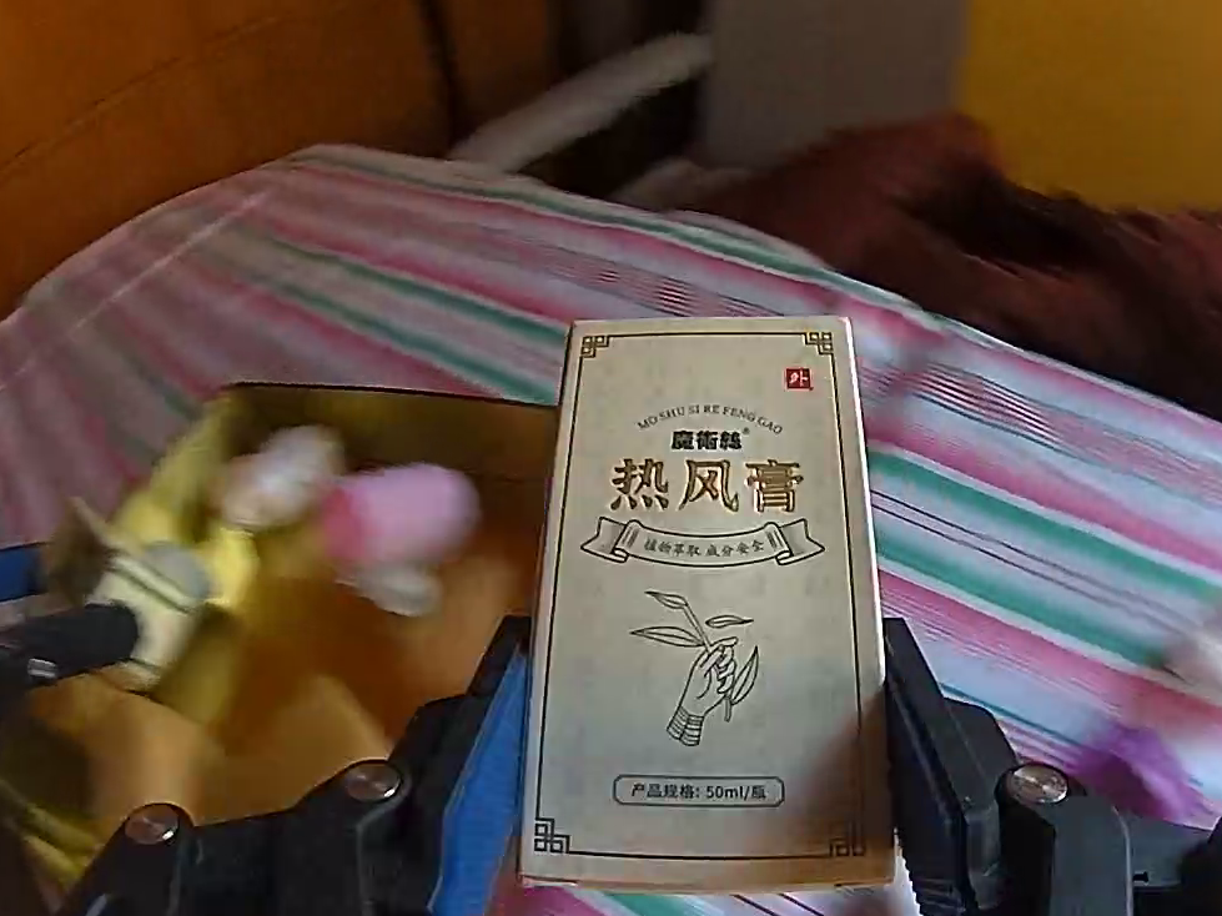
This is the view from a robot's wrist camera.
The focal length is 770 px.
Do you think the tall beige ointment box at (712,558) or the striped tablecloth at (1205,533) is closer to the camera?

the tall beige ointment box

Looking at the tall beige ointment box at (712,558), how wide is it? Give it in centimeters.

5.1 cm

Could you work out the distance between the striped tablecloth and the gold box at (456,419)? Give it in centimeters.

37.2 cm

Please report the distance between the lens and the gold box at (456,419). Give it in centimeters.

35.9 cm

